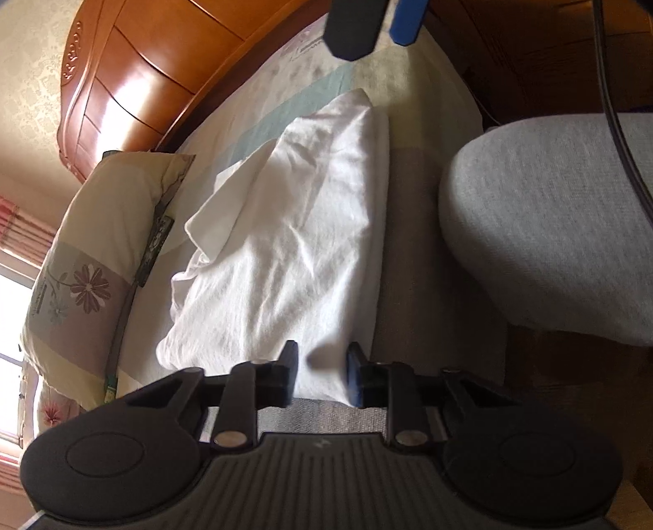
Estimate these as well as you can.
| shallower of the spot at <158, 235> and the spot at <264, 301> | spot at <264, 301> |
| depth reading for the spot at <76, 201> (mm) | 594 |
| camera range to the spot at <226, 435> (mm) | 60 |
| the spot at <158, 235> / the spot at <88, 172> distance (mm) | 1208 |
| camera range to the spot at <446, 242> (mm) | 187 |
